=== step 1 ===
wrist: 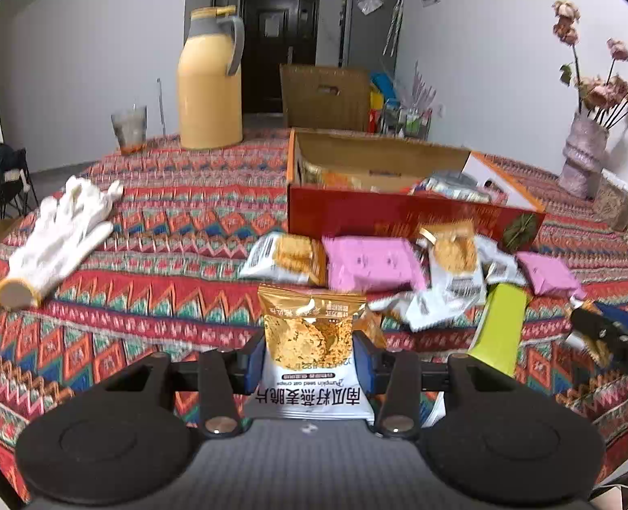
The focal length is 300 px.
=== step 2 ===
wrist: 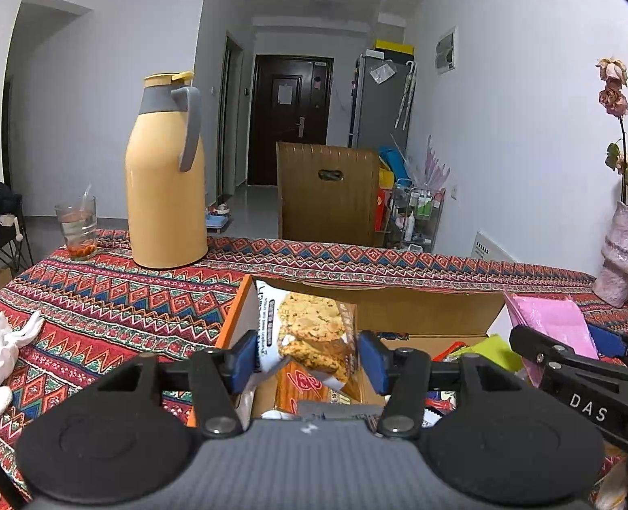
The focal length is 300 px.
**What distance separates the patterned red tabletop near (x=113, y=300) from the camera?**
The camera sees the patterned red tabletop near (x=113, y=300) at a depth of 35.1cm.

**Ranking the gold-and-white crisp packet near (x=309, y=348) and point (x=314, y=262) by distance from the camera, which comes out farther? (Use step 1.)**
As for the gold-and-white crisp packet near (x=309, y=348) and point (x=314, y=262), the farther away is point (x=314, y=262).

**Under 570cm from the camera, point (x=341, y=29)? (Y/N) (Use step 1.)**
Y

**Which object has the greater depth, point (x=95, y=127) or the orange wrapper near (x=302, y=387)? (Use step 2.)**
Comparing the orange wrapper near (x=302, y=387) and point (x=95, y=127), the more distant object is point (x=95, y=127).

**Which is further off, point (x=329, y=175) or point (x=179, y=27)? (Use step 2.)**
Of the pair point (x=329, y=175) and point (x=179, y=27), the one farther out is point (x=179, y=27).

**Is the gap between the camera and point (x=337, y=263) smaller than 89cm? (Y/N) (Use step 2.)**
Y

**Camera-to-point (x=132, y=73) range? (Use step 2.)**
The range from the camera to point (x=132, y=73) is 202.9cm.

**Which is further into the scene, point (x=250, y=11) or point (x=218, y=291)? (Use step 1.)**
Of point (x=250, y=11) and point (x=218, y=291), the more distant from the viewpoint is point (x=250, y=11).

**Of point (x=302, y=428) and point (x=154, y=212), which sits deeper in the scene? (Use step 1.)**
Out of point (x=302, y=428) and point (x=154, y=212), the one further from the camera is point (x=154, y=212).

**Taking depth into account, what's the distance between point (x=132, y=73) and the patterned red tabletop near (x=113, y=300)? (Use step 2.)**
distance from point (x=132, y=73) to the patterned red tabletop near (x=113, y=300) is roughly 277.9cm

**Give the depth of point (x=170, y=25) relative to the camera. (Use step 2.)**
The depth of point (x=170, y=25) is 187.1cm.

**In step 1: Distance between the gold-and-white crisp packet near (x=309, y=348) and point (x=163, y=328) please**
The real-world distance between the gold-and-white crisp packet near (x=309, y=348) and point (x=163, y=328) is approximately 14.2cm.

